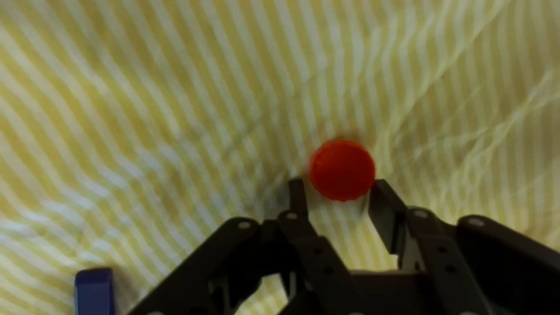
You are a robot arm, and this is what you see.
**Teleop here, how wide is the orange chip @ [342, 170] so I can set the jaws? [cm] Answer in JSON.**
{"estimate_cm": 3.5}

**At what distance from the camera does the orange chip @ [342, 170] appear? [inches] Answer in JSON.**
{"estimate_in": 6.2}

